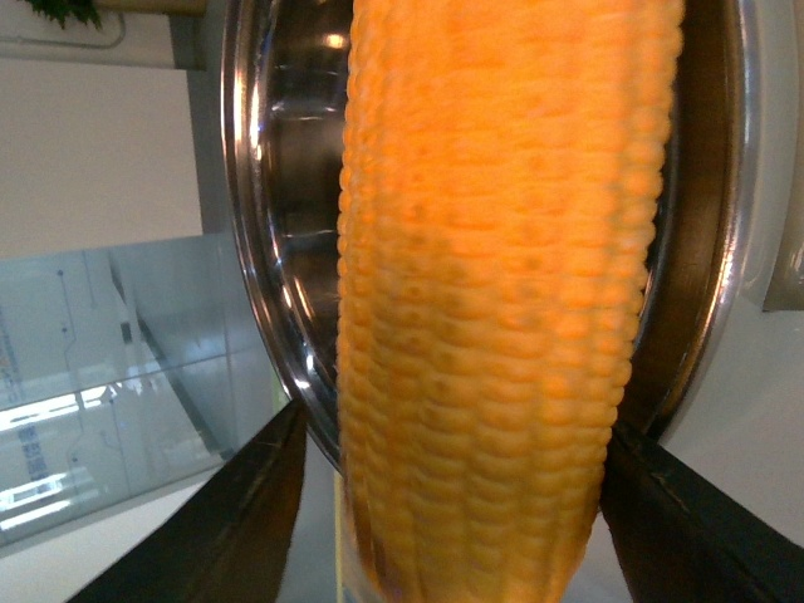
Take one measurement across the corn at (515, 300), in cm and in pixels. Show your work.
Real size ≈ 4.9 cm
Edge pixels: (339, 291), (641, 308)
Size in pixels = √((641 − 339)² + (308 − 291)²) = 302 px
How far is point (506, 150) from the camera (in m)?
0.066
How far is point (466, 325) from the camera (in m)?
0.071
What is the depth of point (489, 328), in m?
0.071
